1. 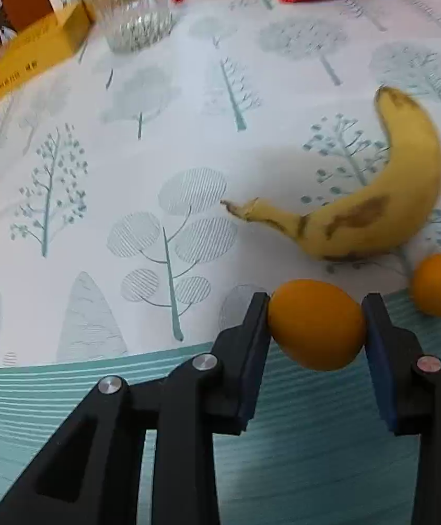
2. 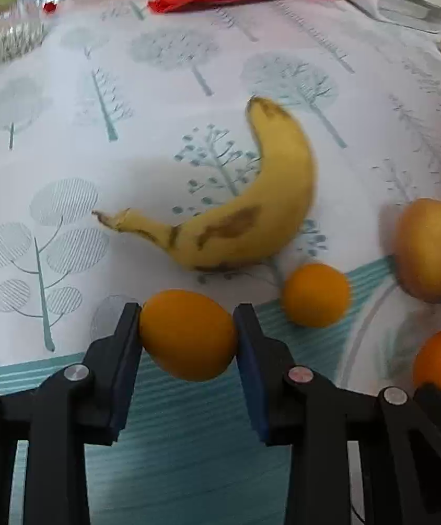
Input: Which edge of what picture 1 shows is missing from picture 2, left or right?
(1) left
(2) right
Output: (1) left
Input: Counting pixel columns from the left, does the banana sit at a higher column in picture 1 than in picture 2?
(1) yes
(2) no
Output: (1) yes
